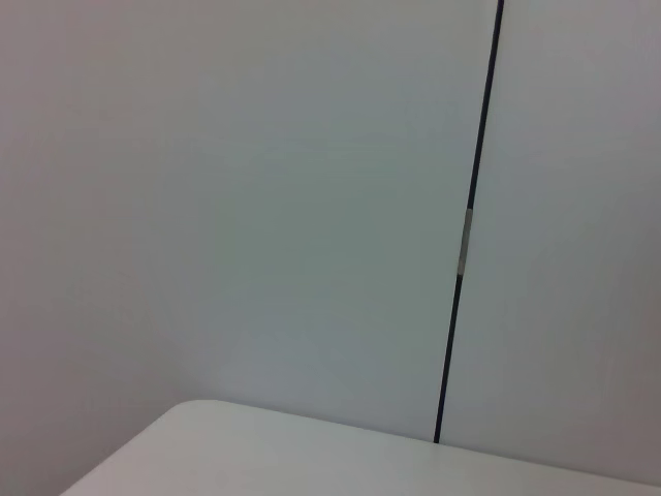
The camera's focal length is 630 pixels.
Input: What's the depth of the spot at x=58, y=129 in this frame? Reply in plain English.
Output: The picture puts the spot at x=58, y=129 at a depth of 46.9 centimetres.
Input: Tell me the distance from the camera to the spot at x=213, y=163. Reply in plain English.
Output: From the lens, the spot at x=213, y=163 is about 44.8 centimetres away.
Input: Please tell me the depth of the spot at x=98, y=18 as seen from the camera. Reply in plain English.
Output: The camera's distance to the spot at x=98, y=18 comes out to 44.9 centimetres.
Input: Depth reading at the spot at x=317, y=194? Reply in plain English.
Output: The camera is separated from the spot at x=317, y=194 by 43.8 centimetres.
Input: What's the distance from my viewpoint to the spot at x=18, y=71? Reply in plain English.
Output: Seen from the camera, the spot at x=18, y=71 lies at a depth of 46.9 centimetres.
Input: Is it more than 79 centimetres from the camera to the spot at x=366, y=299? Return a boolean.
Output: False
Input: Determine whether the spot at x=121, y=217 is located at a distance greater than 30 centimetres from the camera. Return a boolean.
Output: True
